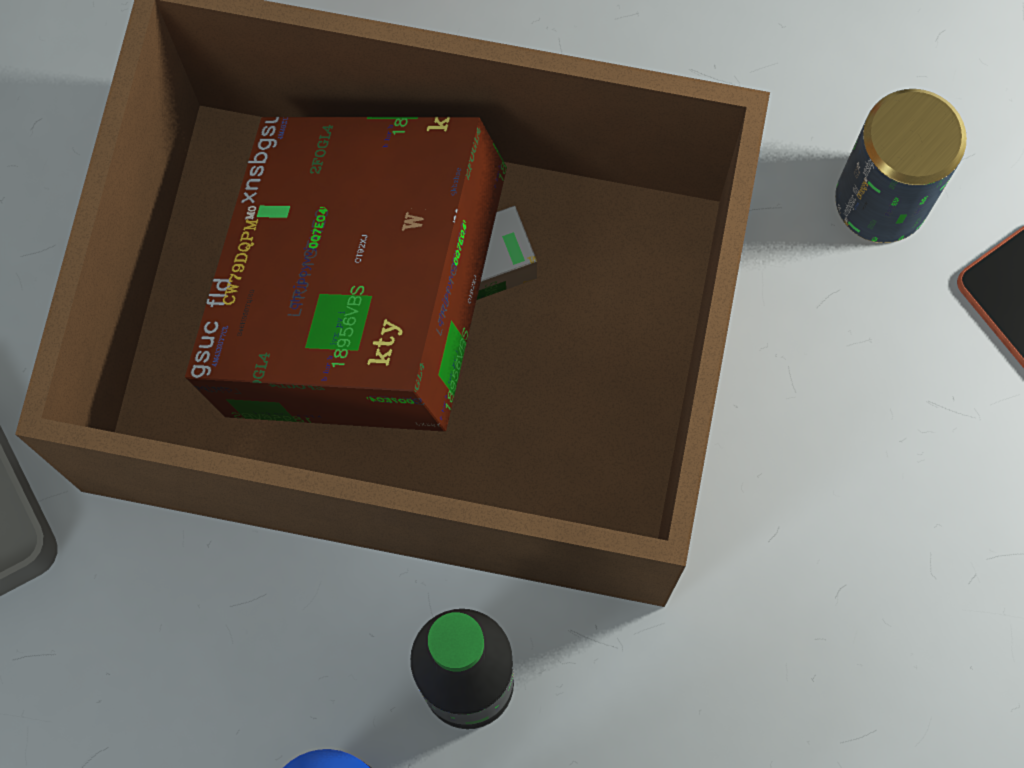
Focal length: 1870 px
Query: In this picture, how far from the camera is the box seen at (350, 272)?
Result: 117.9 cm
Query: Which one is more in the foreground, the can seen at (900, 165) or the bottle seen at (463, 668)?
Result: The bottle
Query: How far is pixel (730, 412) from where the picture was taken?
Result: 127.6 cm
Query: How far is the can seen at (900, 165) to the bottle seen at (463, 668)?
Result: 43.9 cm
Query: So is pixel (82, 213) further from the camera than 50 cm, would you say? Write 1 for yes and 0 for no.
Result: 1
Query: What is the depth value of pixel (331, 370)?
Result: 115.0 cm
